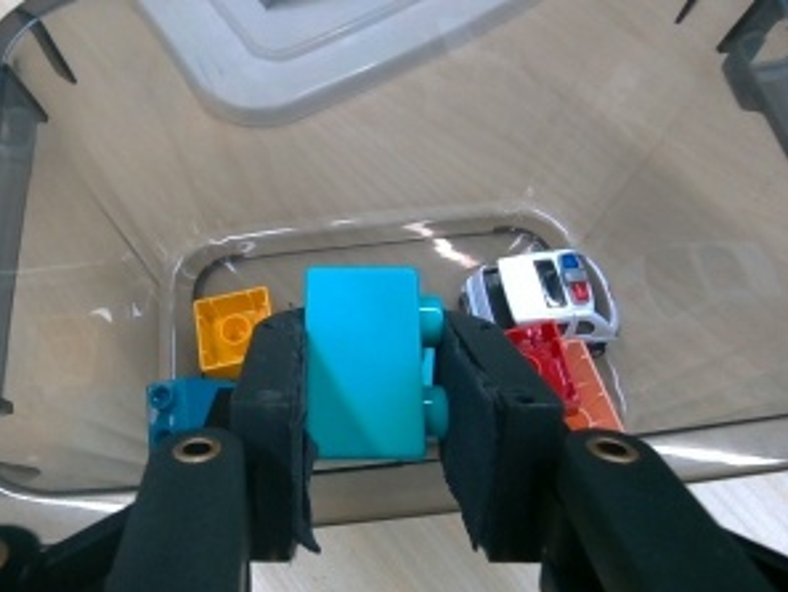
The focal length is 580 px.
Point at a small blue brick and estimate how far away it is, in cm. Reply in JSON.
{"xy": [176, 399], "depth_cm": 21.6}
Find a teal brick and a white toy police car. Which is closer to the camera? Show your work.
Teal brick: pixel (364, 359), depth ≈ 9.8 cm
White toy police car: pixel (555, 296), depth ≈ 22.2 cm
Depths: 9.8 < 22.2
Answer: teal brick
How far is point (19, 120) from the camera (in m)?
0.169
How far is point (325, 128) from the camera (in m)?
0.308
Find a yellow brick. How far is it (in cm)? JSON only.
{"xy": [232, 325], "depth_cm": 24.7}
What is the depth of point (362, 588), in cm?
22.2
